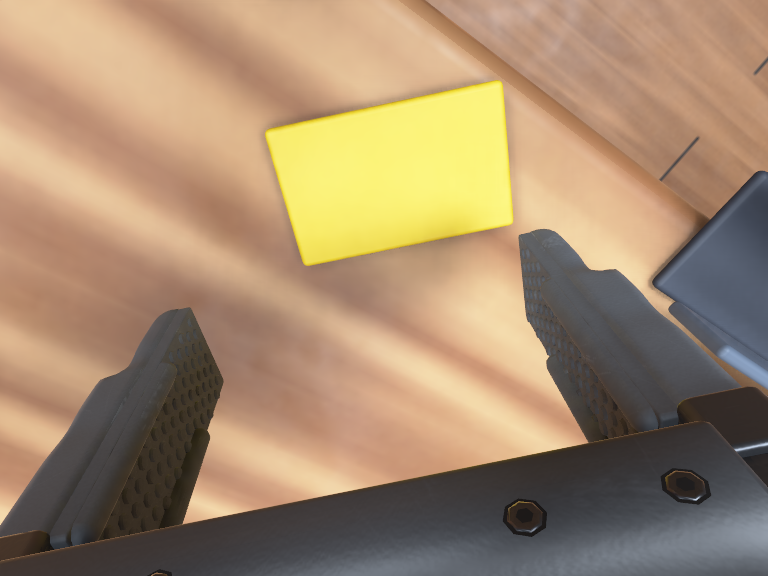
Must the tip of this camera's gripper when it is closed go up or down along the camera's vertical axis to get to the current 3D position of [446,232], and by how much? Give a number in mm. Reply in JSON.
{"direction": "up", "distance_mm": 26}

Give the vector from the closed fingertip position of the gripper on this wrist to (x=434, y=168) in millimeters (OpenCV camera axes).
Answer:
(23, -46, 14)

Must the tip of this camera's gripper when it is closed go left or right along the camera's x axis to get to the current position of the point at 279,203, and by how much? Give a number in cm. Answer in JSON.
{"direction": "left", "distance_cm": 2.9}

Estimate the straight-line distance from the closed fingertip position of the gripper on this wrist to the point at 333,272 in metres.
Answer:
0.038

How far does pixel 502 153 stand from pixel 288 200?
0.233ft

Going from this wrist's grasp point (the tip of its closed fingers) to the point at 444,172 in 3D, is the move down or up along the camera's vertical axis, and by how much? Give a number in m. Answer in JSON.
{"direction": "up", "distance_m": 0.044}

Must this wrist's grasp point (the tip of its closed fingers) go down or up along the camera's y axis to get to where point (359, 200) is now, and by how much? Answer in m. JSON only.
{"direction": "up", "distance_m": 0.036}

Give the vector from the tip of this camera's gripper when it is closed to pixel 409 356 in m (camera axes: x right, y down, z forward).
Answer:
(0.016, 0.020, 0.053)

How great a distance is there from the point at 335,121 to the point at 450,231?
5.3cm

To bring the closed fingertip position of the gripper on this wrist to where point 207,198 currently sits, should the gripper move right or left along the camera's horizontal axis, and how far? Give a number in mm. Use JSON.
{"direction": "left", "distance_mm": 52}

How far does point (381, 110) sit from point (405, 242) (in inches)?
1.75

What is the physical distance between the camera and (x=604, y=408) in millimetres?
103

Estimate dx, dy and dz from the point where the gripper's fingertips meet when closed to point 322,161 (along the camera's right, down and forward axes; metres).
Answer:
(-0.013, -0.047, 0.011)

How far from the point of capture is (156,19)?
0.147 m

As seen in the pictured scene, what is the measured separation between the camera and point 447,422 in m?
0.224

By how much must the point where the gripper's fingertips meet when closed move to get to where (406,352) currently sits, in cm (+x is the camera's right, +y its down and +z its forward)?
(1.5, 1.9, 5.2)

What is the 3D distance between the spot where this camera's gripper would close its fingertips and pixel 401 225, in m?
0.038

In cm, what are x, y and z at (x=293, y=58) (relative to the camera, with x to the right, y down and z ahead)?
(-2.7, -6.8, 15.4)

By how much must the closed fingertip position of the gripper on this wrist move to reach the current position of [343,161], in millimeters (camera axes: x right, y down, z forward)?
(-7, -47, 11)

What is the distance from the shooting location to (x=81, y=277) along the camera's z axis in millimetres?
182
